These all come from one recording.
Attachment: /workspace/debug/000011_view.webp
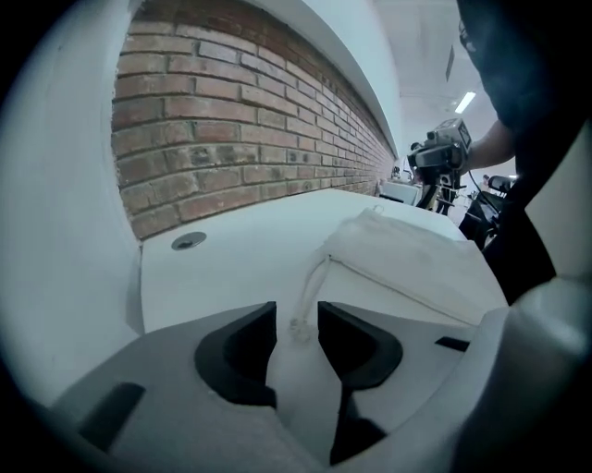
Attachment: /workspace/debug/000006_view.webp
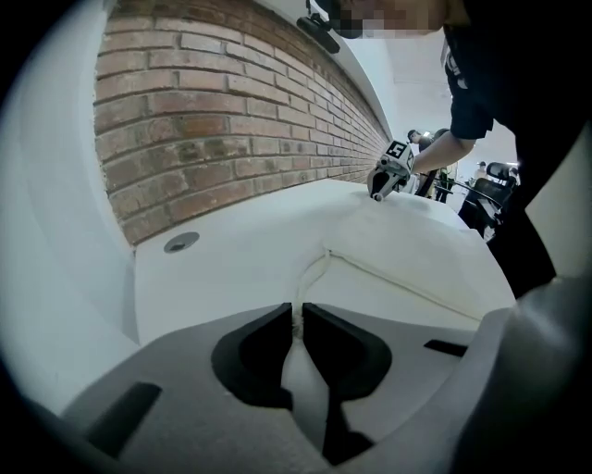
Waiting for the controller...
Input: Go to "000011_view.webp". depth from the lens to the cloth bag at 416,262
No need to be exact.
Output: 18 cm
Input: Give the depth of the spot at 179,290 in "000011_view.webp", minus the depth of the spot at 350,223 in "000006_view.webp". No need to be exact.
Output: -10 cm
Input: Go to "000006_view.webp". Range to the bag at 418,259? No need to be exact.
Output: 15 cm
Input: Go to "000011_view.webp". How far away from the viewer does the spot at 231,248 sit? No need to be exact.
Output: 21 cm
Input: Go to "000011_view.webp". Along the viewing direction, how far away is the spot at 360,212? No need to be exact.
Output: 37 cm
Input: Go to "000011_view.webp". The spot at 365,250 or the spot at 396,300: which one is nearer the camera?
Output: the spot at 396,300
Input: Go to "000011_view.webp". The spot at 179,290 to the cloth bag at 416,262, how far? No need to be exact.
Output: 33 cm
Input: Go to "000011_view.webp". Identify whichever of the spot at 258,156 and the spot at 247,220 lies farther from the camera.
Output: the spot at 258,156
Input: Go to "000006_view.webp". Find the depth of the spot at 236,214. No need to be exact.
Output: 31 cm
